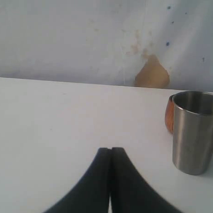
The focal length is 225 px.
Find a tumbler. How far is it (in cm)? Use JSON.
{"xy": [197, 133], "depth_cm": 32.6}
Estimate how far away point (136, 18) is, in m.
0.648
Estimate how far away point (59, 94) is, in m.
0.648
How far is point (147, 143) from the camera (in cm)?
44.7
